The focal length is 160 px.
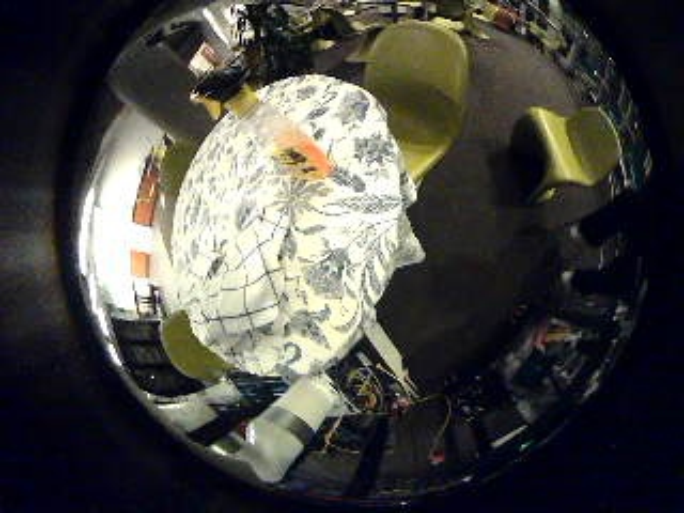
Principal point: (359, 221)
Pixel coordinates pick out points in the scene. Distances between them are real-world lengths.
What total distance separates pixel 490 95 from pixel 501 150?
83.3 centimetres

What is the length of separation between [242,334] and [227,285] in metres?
0.116

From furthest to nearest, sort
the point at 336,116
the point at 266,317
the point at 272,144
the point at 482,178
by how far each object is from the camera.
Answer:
the point at 482,178 → the point at 336,116 → the point at 266,317 → the point at 272,144

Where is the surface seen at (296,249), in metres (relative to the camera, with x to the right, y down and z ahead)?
(-0.121, 0.061, 0.270)

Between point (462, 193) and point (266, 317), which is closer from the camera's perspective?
point (266, 317)

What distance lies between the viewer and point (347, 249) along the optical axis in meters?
0.251

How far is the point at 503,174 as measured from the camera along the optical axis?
99.4cm

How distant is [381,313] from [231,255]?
96.0 centimetres

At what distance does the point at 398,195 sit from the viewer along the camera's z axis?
0.258 meters

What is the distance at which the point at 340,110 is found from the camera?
32.8 centimetres

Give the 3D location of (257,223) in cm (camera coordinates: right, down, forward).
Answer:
(-20.6, 1.6, 27.5)

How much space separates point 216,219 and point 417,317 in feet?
3.727

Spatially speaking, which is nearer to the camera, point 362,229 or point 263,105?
point 263,105

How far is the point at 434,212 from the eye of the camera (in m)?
1.046

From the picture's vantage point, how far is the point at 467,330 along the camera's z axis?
0.800 m

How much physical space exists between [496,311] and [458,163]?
43.90 inches

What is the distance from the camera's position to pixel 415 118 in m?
0.575

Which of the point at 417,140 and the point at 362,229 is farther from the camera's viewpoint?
the point at 417,140

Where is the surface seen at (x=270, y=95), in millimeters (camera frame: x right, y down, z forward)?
(-335, -429, 435)

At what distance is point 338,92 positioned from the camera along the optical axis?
13.62 inches

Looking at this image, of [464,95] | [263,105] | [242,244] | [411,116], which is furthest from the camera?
[411,116]

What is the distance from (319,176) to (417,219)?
90.3 centimetres

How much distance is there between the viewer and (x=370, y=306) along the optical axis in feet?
0.741
